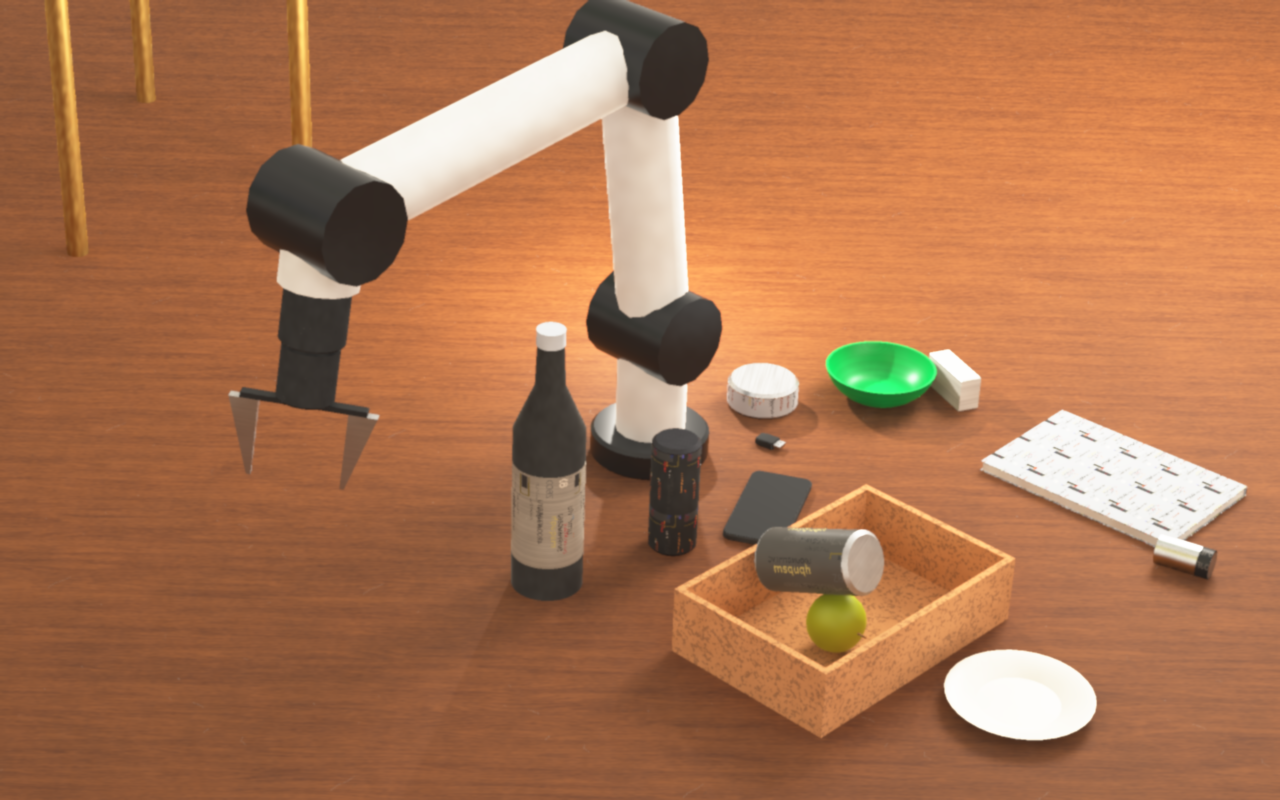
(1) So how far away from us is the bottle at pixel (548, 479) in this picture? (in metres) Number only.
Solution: 2.46
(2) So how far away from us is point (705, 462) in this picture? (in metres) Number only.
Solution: 2.79
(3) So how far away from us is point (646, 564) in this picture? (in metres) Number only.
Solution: 2.60
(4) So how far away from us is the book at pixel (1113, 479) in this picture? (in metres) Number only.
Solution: 2.76
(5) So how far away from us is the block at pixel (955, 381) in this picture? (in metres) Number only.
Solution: 2.91
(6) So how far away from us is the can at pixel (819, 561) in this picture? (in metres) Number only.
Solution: 2.41
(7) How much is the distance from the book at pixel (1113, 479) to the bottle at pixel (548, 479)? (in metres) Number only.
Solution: 0.70
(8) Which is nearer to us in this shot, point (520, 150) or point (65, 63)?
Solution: point (520, 150)
